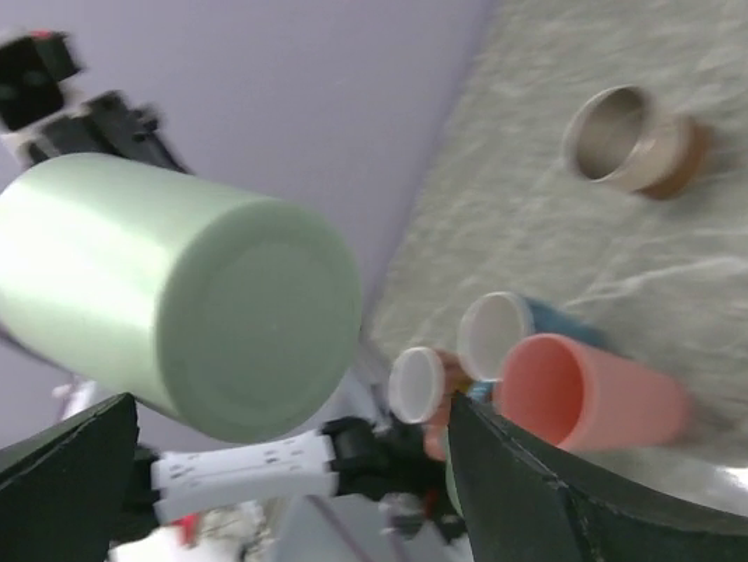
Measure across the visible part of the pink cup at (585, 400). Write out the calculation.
Actual span ≈ 13.9 cm
Opposite edges: (503, 371), (678, 434)
Span in pixels = √((678 - 503)² + (434 - 371)²) = 186 px
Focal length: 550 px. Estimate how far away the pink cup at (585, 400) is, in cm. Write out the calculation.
Depth = focal length · actual span / span in pixels = 550 · 13.9 / 186 = 41.1 cm
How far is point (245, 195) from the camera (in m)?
0.132
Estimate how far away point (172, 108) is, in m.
0.687
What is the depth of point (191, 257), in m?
0.121
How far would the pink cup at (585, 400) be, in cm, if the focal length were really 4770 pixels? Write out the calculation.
Depth = focal length · actual span / span in pixels = 4770 · 13.9 / 186 = 356.5 cm
